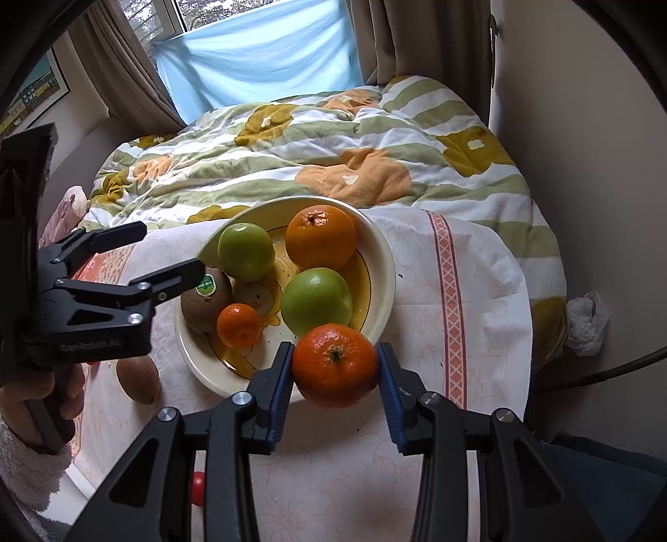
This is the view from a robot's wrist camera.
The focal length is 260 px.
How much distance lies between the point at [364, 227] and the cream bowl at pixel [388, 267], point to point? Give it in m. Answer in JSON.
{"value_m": 0.046}

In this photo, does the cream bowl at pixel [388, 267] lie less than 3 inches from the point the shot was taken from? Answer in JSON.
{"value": false}

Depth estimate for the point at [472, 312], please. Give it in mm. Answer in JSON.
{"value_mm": 190}

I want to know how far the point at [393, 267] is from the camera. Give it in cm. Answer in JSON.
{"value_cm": 18.8}

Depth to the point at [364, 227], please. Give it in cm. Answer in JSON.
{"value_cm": 21.4}

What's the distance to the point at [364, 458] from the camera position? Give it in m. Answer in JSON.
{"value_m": 0.152}

